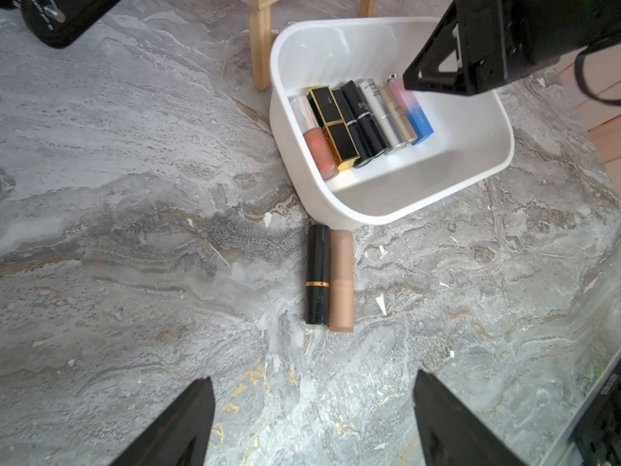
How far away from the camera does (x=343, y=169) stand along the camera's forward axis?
10.10 inches

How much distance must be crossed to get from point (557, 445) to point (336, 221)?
34.6 centimetres

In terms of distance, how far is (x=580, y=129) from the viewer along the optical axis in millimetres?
459

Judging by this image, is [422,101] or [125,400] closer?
[125,400]

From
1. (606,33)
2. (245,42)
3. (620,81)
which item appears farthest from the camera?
(620,81)

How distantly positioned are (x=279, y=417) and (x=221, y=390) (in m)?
0.048

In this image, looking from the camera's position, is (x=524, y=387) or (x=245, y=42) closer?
(x=245, y=42)

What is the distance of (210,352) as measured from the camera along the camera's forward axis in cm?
19.0

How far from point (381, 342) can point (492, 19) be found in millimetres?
239

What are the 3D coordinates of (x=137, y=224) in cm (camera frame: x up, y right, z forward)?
(0.6, -12.7, 19.3)

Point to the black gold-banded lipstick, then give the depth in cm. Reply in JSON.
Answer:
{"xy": [317, 274], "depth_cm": 21.3}

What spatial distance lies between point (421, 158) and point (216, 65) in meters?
0.231

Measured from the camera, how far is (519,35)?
0.174 m

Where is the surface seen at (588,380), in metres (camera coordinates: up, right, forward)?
(-0.172, 0.348, 0.317)

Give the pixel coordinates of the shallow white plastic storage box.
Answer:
(412, 193)

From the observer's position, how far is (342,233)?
228 mm

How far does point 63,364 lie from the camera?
0.161 metres

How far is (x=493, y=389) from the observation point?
0.266m

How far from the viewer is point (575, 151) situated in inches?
17.10
